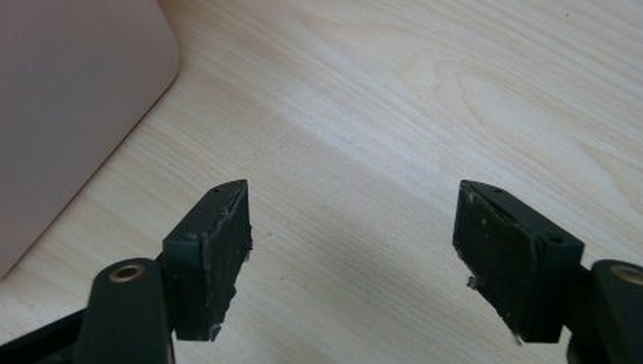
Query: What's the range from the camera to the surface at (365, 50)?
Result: 7.0 in.
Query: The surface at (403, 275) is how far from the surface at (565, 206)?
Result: 3.4 in.
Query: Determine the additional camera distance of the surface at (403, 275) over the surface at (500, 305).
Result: 2.8 in.
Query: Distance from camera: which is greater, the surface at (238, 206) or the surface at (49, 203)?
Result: The surface at (49, 203).
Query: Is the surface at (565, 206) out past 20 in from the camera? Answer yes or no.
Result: No.
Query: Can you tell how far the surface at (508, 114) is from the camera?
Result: 6.8 in.
